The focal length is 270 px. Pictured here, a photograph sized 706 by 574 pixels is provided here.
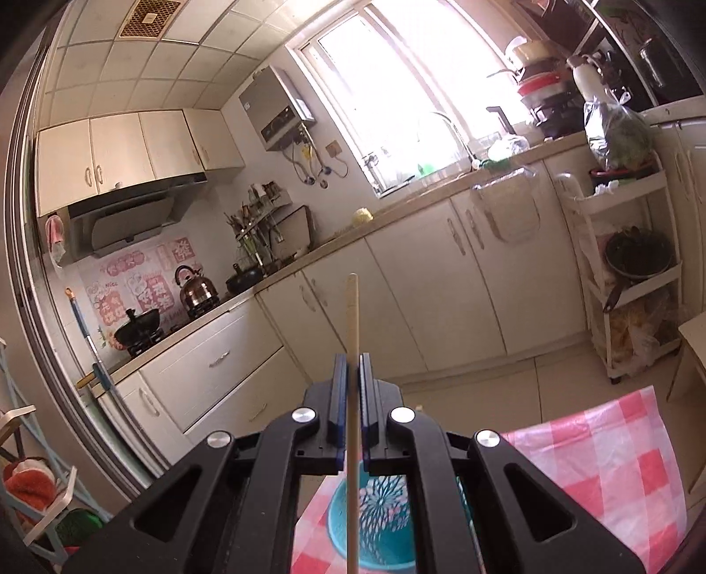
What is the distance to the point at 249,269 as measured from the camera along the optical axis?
1611 millimetres

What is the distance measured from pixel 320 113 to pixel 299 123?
18.3 cm

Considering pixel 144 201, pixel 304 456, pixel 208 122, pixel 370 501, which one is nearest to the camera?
pixel 304 456

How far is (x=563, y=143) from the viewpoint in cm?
60.1

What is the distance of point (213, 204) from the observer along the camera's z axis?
6.338 feet

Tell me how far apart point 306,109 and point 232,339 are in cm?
142.8

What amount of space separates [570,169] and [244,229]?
1.965 metres

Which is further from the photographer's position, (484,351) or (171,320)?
(171,320)

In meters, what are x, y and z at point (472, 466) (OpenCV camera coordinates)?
(0.035, 0.052, 0.061)

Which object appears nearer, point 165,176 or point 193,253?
point 165,176

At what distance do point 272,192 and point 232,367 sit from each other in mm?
1169

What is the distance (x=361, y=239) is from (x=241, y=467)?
1.056 meters

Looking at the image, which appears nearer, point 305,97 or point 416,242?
point 416,242

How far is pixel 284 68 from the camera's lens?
1418mm

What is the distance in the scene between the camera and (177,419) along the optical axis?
884mm

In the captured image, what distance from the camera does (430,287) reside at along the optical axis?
1029mm

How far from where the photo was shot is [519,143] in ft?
2.508

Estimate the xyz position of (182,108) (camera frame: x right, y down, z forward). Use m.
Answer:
(-1.280, -1.357, 1.418)

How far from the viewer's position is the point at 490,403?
0.879 m

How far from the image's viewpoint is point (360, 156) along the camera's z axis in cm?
151.5

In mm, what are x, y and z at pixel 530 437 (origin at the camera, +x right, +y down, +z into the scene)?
(246, 205, 273)

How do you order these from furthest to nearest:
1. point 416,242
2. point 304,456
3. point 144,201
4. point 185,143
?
point 185,143
point 144,201
point 416,242
point 304,456

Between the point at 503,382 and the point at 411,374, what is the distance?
0.448 m
